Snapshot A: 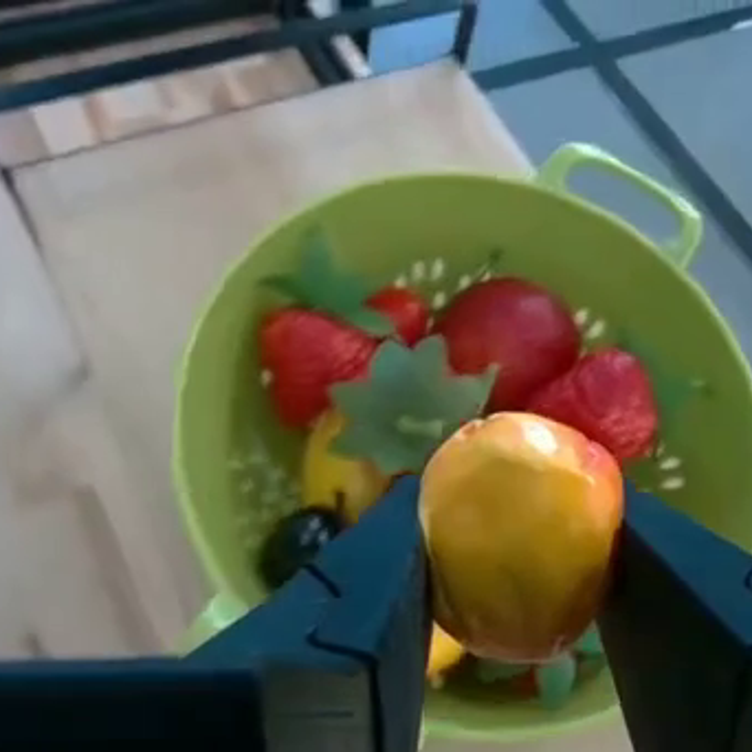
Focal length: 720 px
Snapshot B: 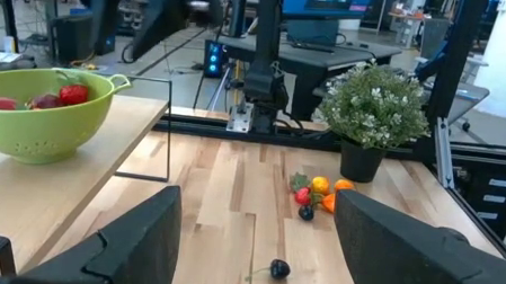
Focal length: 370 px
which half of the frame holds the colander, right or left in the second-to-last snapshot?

Right.

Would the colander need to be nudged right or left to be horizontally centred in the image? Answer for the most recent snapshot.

Right.

